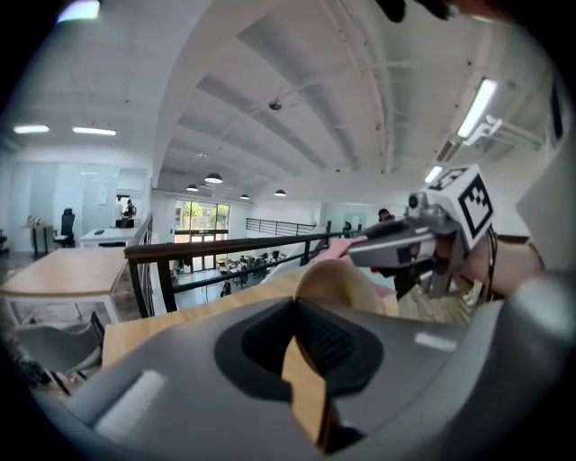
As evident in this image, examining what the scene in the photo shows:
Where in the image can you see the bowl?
(342, 284)

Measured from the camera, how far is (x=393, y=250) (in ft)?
0.409

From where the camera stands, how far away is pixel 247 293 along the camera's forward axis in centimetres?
72.2

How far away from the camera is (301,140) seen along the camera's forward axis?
161.28 inches

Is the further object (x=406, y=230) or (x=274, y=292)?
(x=274, y=292)

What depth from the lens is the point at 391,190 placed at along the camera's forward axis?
15.776ft

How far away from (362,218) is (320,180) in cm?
264.6

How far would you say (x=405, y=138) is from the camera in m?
2.555

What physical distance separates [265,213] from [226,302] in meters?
7.368

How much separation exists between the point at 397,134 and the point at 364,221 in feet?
12.831

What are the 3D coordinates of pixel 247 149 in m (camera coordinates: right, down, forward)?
(-1.650, -3.003, 4.468)

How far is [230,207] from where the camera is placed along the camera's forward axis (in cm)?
755.4

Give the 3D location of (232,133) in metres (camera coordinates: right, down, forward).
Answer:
(-1.967, -3.169, 3.708)

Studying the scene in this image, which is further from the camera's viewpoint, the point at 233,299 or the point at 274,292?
the point at 274,292

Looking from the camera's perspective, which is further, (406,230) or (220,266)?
(220,266)

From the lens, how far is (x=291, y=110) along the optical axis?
2710 millimetres

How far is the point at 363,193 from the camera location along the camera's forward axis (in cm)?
545.2

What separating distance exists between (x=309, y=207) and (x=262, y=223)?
111.58 inches
